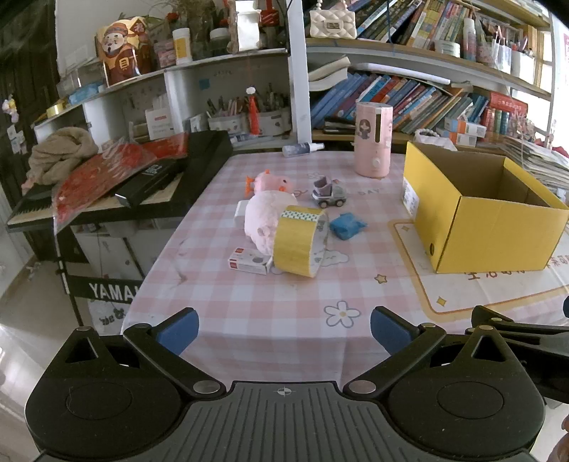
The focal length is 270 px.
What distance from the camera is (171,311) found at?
11.48 inches

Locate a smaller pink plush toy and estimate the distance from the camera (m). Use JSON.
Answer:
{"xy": [270, 183], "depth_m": 0.458}

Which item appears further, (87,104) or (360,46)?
(87,104)

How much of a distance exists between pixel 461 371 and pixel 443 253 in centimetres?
27.5

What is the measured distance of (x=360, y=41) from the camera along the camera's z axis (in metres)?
0.526

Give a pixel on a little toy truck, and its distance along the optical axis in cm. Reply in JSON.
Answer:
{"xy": [329, 193], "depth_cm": 44.5}

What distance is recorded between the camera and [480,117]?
2.106ft

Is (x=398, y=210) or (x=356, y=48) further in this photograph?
(x=356, y=48)

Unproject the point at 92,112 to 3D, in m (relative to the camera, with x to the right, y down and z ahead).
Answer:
(-0.737, -0.506, 0.716)

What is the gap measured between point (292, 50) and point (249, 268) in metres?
0.564

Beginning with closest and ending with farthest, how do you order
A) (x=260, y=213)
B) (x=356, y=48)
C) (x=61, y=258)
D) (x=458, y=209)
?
(x=458, y=209) < (x=260, y=213) < (x=356, y=48) < (x=61, y=258)

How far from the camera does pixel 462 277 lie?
0.983ft

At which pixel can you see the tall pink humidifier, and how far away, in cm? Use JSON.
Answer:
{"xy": [373, 138], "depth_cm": 49.3}

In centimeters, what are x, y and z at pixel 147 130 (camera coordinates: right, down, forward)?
(-51.0, -42.4, 81.7)

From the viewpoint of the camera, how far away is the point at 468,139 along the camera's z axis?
25.54 inches

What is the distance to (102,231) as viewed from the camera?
101.1 cm

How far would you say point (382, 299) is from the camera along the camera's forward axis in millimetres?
288

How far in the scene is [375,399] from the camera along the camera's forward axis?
0.182 feet

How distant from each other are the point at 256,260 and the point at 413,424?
0.301 m

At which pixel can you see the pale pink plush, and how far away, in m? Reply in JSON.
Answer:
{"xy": [262, 220], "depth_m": 0.325}

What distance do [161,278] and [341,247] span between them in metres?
0.254
